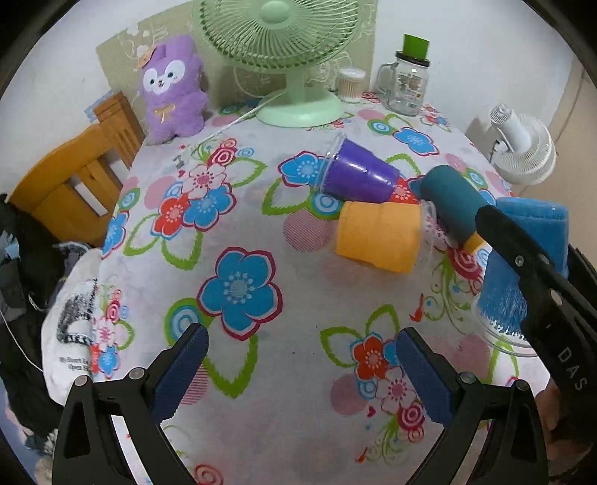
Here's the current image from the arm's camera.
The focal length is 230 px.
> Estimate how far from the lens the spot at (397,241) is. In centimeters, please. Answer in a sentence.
From the lens, the spot at (397,241) is about 17.1 cm away.
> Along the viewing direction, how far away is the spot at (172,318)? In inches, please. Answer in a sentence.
Looking through the camera, the spot at (172,318) is about 8.0 in away.
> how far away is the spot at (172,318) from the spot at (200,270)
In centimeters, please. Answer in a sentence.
The direct distance between the spot at (200,270) and the spot at (172,318) works out to 6.1 cm.
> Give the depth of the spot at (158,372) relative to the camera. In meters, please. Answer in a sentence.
Seen from the camera, the spot at (158,372) lies at a depth of 0.067 m.
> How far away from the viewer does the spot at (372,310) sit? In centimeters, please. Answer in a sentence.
Measured from the camera, the spot at (372,310) is 20.4 cm away.
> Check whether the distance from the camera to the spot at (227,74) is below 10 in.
no
